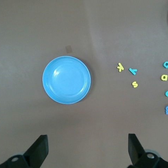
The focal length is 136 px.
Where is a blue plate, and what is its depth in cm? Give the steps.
Location: (66, 85)
Opposite edges: (42, 80), (90, 80)
Size in the image = 90 - 42 = 48 px
Actual size ≈ 19.9 cm
Distance = focal length · actual size / size in the image = 136 · 19.9 / 48 = 56.4 cm
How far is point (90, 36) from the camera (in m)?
0.56
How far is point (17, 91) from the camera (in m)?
0.58
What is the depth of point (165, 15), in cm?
54.6
